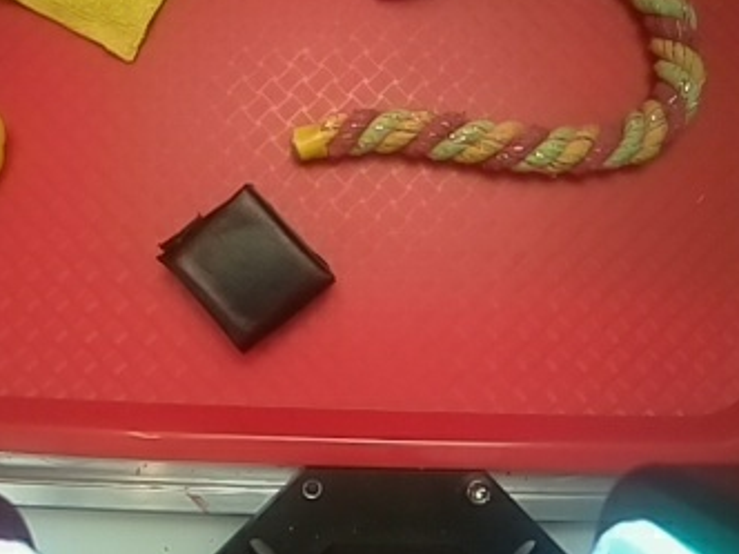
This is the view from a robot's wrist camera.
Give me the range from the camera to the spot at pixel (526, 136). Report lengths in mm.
about 278 mm
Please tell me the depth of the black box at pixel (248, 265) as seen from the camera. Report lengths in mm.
about 258 mm
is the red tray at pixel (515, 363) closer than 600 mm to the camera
yes
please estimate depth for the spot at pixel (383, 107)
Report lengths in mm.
about 288 mm
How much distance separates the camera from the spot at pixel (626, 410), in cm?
about 28.9 cm
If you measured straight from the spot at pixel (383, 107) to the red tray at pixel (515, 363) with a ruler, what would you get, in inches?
about 4.4 in
